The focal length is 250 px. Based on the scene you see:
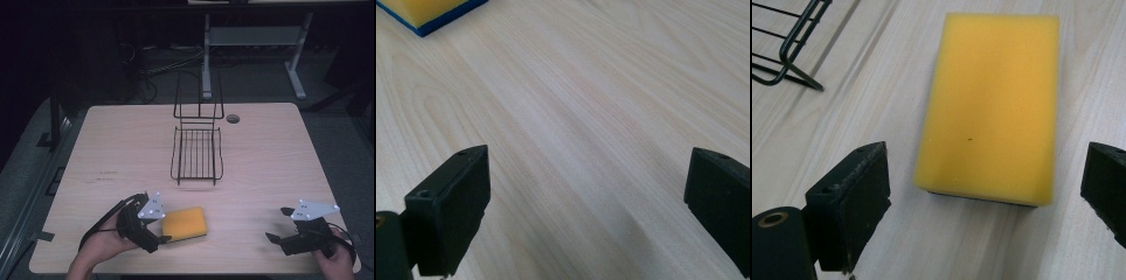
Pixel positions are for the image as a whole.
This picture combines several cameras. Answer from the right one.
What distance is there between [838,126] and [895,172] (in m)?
0.056

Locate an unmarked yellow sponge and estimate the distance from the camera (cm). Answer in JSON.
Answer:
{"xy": [991, 105], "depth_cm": 13.3}

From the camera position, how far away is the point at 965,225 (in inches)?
5.91

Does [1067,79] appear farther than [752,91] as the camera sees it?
No

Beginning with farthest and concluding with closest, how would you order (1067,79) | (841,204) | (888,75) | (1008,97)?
(888,75), (1067,79), (1008,97), (841,204)

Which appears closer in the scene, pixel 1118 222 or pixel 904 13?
pixel 1118 222

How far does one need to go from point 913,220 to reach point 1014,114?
0.087 meters

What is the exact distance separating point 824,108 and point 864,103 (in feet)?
0.101

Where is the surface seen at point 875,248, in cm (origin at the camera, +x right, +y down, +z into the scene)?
(-3.8, 6.5, 15.7)

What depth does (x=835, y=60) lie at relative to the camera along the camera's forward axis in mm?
207

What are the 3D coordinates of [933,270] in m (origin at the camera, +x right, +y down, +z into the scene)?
(-0.003, 0.075, 0.146)

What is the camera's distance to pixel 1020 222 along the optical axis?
0.144m

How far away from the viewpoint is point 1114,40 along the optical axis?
167 millimetres

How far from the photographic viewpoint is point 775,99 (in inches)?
8.14

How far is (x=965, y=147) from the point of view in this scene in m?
0.129

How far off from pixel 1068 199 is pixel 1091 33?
12.1 centimetres

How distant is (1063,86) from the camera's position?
0.165 m

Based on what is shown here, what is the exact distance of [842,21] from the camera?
21.9 cm
